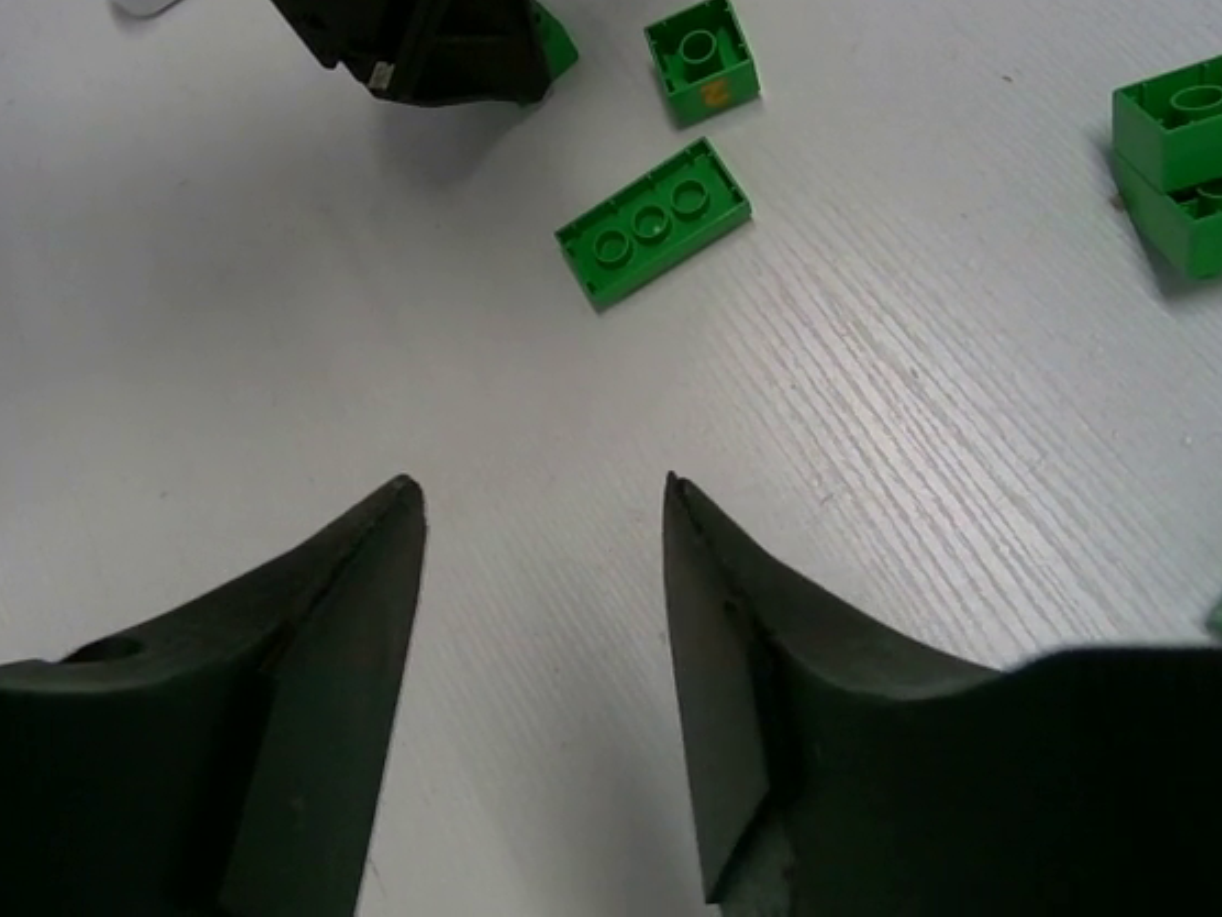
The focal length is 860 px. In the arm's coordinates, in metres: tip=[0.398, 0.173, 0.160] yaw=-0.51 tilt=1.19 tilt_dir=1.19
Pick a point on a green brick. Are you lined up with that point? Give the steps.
Green brick: at (669, 214)
Where the gripper would land if lowered straight down: (690, 573)
Gap right in the image ≈ -0.002 m
Gap up in the image ≈ 0.124 m
Image right, in the arm's axes = (cos(yaw), sin(yaw)) = (cos(-0.51), sin(-0.51)) = (0.873, -0.488)
Image up, in the arm's axes = (-sin(yaw), cos(yaw)) = (0.488, 0.873)
Move = gap right * image right + gap up * image up = -0.002 * (0.873, -0.488) + 0.124 * (0.488, 0.873) = (0.059, 0.109) m
Goal = tip + move = (0.398, 0.173) + (0.059, 0.109) = (0.457, 0.282) m
Distance to move = sqrt(0.059^2 + 0.109^2) = 0.124 m
Lined up (within 0.02 m)? 0.124 >= 0.02, so no
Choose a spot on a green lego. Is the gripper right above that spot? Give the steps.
Green lego: at (702, 58)
Where the gripper would land if lowered straight down: (690, 573)
Gap right in the image ≈ 0.012 m
Gap up in the image ≈ 0.183 m
Image right, in the arm's axes = (cos(yaw), sin(yaw)) = (cos(-0.51), sin(-0.51)) = (0.873, -0.488)
Image up, in the arm's axes = (-sin(yaw), cos(yaw)) = (0.488, 0.873)
Move = gap right * image right + gap up * image up = 0.012 * (0.873, -0.488) + 0.183 * (0.488, 0.873) = (0.100, 0.154) m
Goal = tip + move = (0.398, 0.173) + (0.100, 0.154) = (0.498, 0.327) m
Distance to move = sqrt(0.100^2 + 0.154^2) = 0.184 m
Lined up (within 0.02 m)? 0.184 >= 0.02, so no
